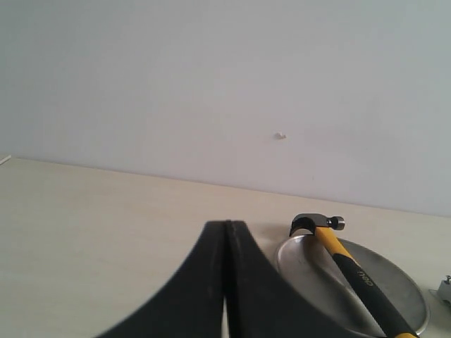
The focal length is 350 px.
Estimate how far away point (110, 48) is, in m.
0.604
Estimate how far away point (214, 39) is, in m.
0.600
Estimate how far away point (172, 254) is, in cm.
47.9
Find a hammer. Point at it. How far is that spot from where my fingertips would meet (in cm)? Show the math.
Where the fingertips would meet: at (229, 245), depth ≈ 12.0 cm
Hammer: at (389, 318), depth ≈ 37.8 cm
Forward = object depth - fingertip depth = 37.8 - 12.0 = 25.8 cm
Right of the fingertips ≈ 17.7 cm
Down from the fingertips ≈ 14.7 cm
Distance = √(forward² + right² + down²) = √(25.8² + 17.7² + 14.7²) = 34.6 cm
